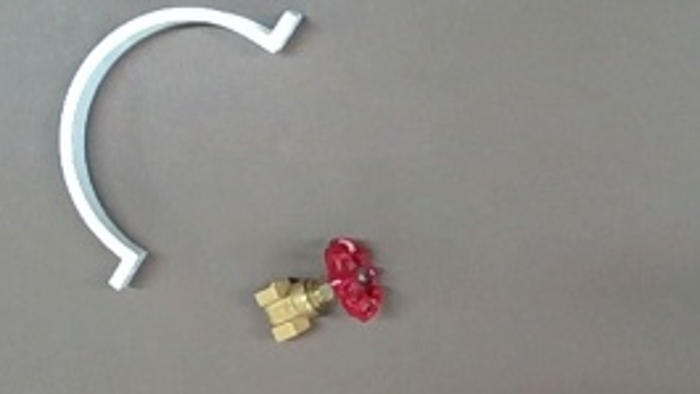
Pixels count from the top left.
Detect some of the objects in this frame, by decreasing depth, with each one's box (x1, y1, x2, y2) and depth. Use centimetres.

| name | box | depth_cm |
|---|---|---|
| white curved plastic part | [58, 8, 304, 291] | 61.8 |
| brass valve | [254, 235, 383, 341] | 60.2 |

